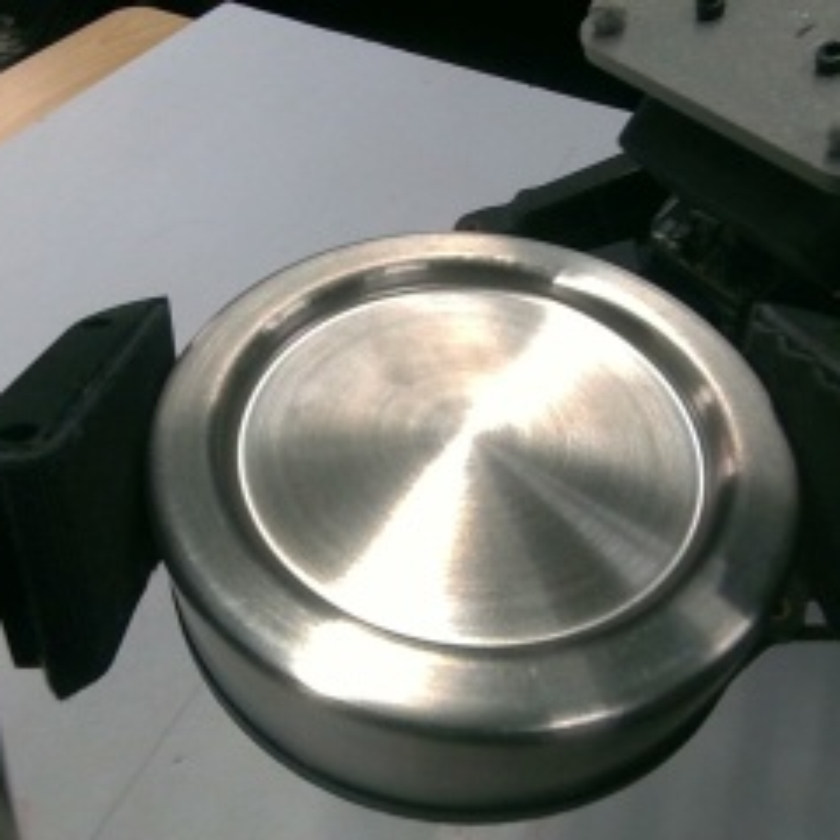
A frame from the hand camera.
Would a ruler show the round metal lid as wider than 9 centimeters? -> No.
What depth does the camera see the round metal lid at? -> 8 centimeters.
